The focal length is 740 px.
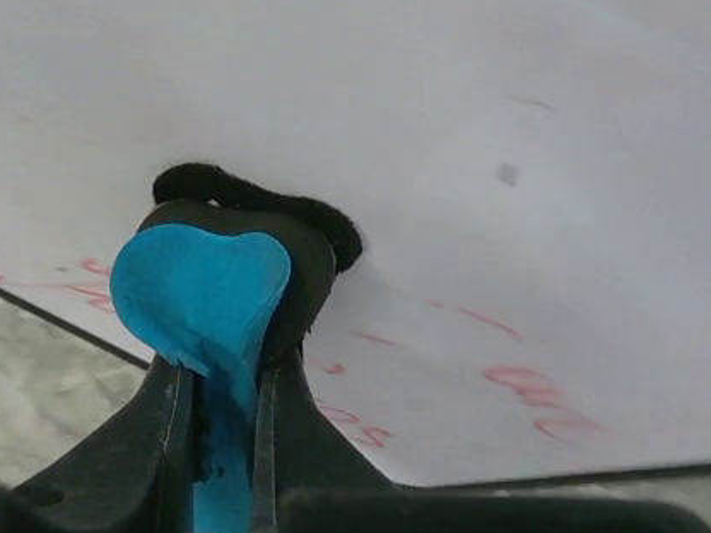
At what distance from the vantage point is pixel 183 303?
0.386 ft

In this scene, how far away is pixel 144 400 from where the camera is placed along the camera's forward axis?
0.355ft

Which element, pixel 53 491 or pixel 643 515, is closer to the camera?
pixel 643 515

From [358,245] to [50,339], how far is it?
144 millimetres

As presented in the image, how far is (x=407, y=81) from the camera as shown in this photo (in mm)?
109

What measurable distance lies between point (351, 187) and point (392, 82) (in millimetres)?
24

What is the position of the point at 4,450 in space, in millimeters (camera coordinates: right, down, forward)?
(-121, 64, 243)

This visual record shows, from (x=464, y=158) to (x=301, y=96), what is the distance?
2.8 cm

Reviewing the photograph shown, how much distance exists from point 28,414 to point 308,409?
0.174 m

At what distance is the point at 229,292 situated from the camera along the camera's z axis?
0.383 feet

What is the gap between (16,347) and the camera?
0.239 m

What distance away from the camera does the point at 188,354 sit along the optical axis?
11.9cm

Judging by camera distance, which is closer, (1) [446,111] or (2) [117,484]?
(2) [117,484]

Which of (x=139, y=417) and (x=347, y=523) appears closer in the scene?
(x=347, y=523)

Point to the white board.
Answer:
[417,16]

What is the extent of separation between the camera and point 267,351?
0.399 ft

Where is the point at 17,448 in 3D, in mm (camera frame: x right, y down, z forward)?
(-117, 63, 243)

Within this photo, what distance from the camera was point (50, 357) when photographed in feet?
0.792

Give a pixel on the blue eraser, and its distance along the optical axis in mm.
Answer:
(199, 289), 117 mm
